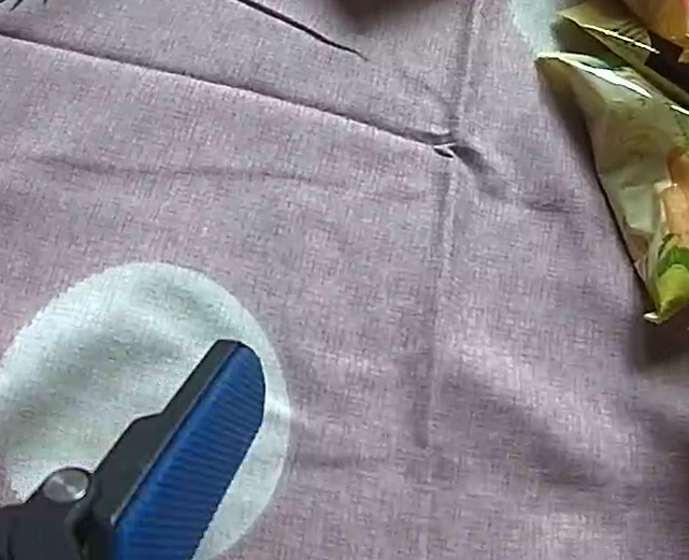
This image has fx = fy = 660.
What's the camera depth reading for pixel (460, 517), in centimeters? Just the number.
14.6
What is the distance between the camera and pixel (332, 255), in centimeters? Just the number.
16.2
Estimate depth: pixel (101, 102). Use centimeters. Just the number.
16.1
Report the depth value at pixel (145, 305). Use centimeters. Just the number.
14.9
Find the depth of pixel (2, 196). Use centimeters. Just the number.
14.8
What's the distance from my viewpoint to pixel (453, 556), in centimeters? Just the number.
14.2
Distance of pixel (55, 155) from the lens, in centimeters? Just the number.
15.4
